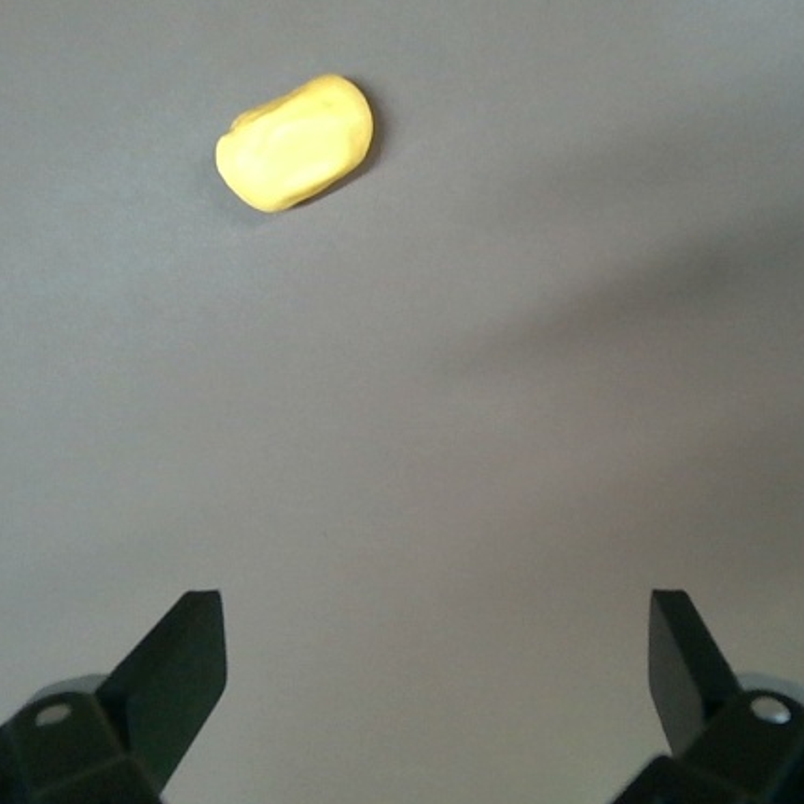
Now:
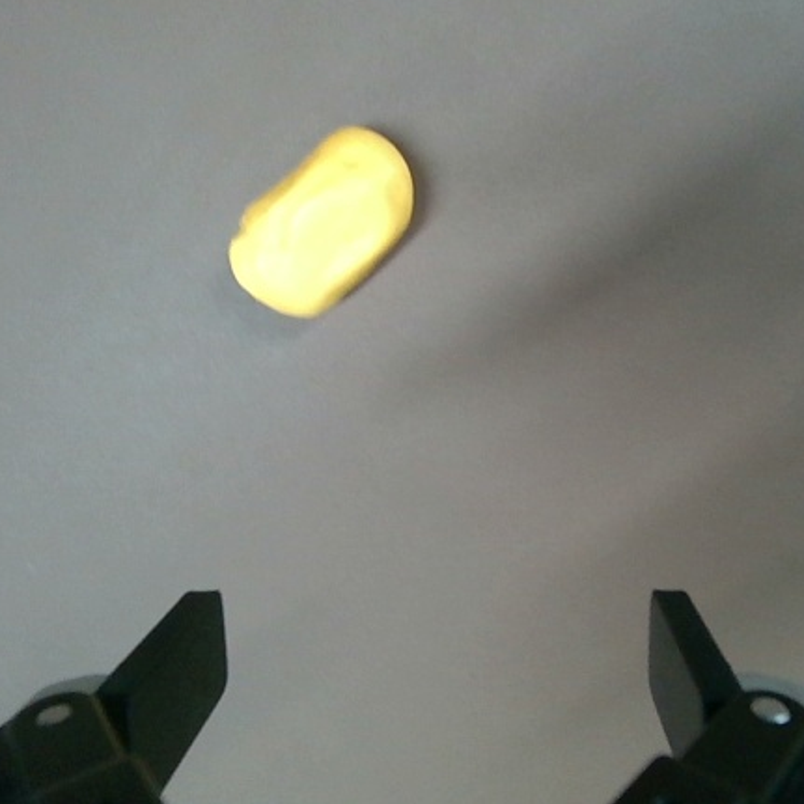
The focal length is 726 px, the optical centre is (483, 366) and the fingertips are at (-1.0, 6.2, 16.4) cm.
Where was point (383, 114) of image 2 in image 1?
[365, 71]
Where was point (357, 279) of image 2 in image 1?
[310, 194]
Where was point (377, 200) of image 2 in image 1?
[341, 137]
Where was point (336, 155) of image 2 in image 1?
[319, 94]
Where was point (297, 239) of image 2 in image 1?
[272, 150]
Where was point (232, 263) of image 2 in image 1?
[216, 155]
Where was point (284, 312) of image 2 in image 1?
[248, 203]
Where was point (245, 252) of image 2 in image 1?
[229, 149]
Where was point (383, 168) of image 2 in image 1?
[352, 114]
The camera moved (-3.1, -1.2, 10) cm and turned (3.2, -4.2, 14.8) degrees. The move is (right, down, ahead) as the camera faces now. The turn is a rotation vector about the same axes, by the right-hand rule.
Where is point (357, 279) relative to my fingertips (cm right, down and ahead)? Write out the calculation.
In image 1: (310, 194)
Lens distortion: small
With the camera's turn undone = (310, 194) rotated by (-3.2, 4.2, -14.8) degrees = (334, 280)
Disparity in x = 334 − 357 = -23 px
Pixels from centre = 334 − 483 = -149 px
Depth = (focal length × move right − pixels from centre × move ahead) ÷ disparity = (726 × (-3.1) − (-149) × 10) ÷ (-23) = (-2250.6 − (-1490)) ÷ (-23) = -760.6 ÷ (-23) = 33.1 cm
Right of the camera = (x − centre x) × depth ÷ focal length = (357 − 483) × 33.1 ÷ 726 = -5.7 cm
Down from the camera = (y − centre y) × depth ÷ focal length = (279 − 366) × 33.1 ÷ 726 = -4.0 cm
From the fingertips = (right, down, depth) − fingertips = (-5.7, -4.0, 33.1) − (-1.0, 6.2, 16.4) = (-4.7, -10.2, 16.7) cm
If I closed now, would that point be between the fingertips? no
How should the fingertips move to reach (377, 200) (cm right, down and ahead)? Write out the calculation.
In image 1: (341, 137)
Lens distortion: small, but the point shifts too little to triangulate reliably
Depth by eye ≈ 32.4 cm
Right of the camera = (x − centre x) × depth ÷ focal length = (377 − 483) × 32.4 ÷ 726 = -4.7 cm
Down from the camera = (y − centre y) × depth ÷ focal length = (200 − 366) × 32.4 ÷ 726 = -7.4 cm
From the fingertips = (right, down, depth) − fingertips = (-4.7, -7.4, 32.4) − (-1.0, 6.2, 16.4) = (-3.7, -13.6, 16.0) cm
If I closed now, would that point be between the fingertips? no
